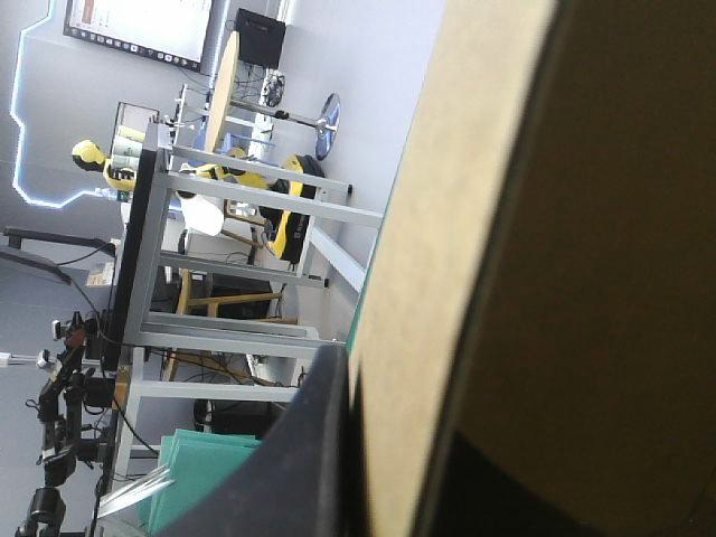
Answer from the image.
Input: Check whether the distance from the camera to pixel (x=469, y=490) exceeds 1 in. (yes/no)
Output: Yes.
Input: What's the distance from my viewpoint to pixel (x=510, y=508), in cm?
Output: 6 cm.
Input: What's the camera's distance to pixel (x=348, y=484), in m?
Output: 0.09 m.
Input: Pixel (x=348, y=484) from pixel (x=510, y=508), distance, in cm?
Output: 3 cm.
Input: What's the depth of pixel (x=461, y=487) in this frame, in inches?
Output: 3 in.
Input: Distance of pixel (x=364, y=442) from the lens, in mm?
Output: 87 mm.
